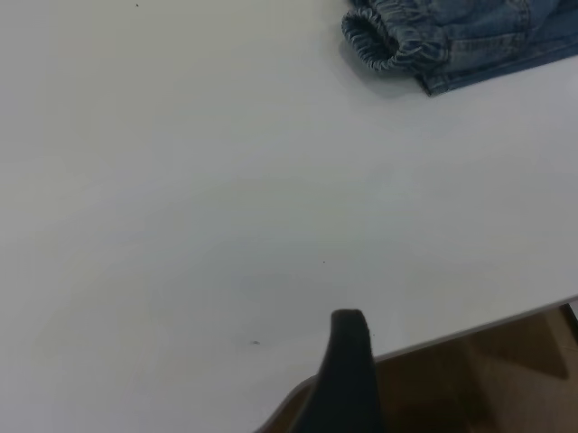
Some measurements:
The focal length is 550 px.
1. which one is more distant the point at column 324, row 302 or the point at column 524, row 130
Reply in plain English.
The point at column 524, row 130, it's more distant.
2. Can you tell how far the point at column 560, row 123 is from the camera? Reply in plain English.
Around 45.8 cm.
3. Which would the camera see as farther away: the point at column 368, row 388 or the point at column 4, row 216? Reply in plain English.
The point at column 4, row 216 sits farther back.
